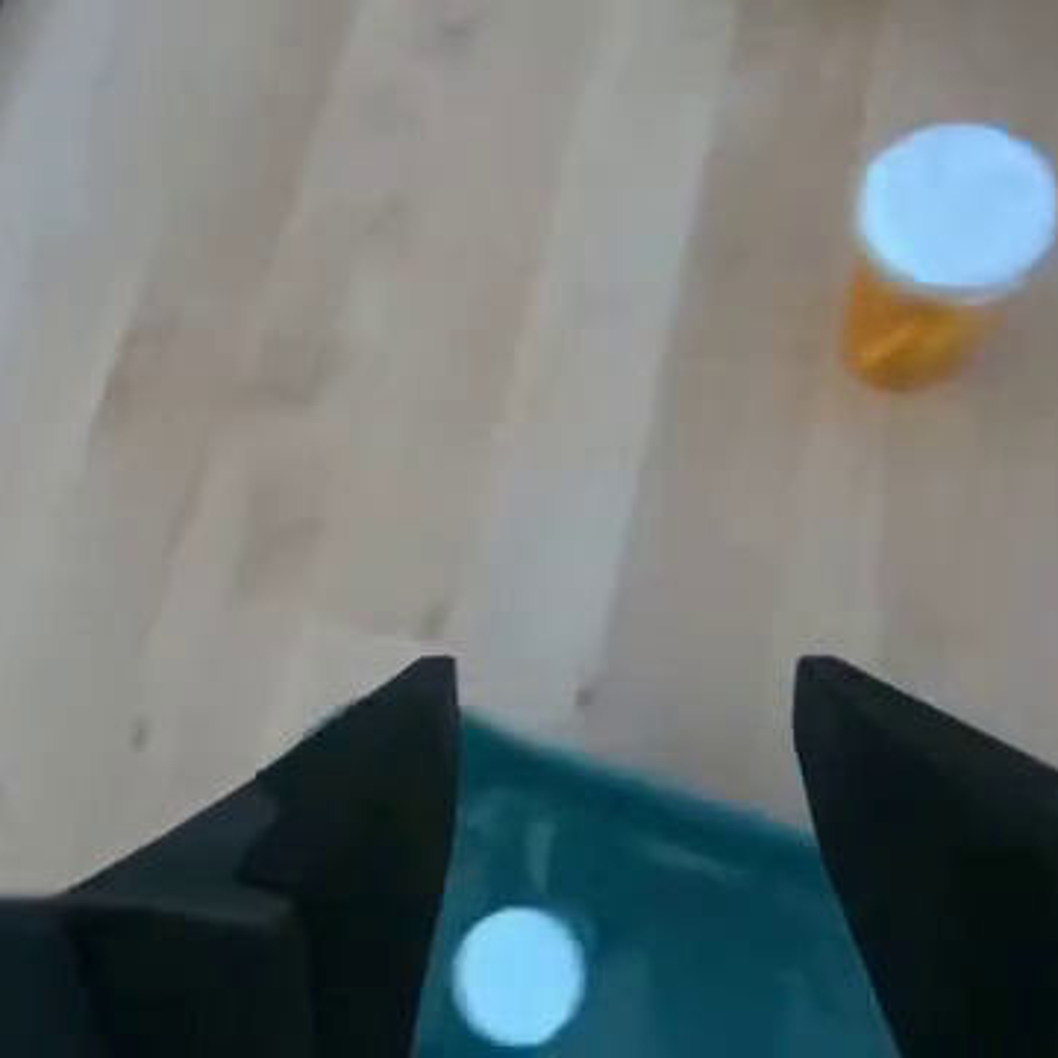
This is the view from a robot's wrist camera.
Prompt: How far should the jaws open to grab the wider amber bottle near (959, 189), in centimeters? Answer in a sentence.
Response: The physical width of the wider amber bottle near (959, 189) comes out to 3.9 cm.

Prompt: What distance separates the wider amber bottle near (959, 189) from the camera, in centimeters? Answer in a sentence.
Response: The camera is separated from the wider amber bottle near (959, 189) by 22.4 cm.

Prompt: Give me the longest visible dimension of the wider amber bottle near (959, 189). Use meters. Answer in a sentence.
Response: Lengthwise, the wider amber bottle near (959, 189) comes in at around 0.070 m.

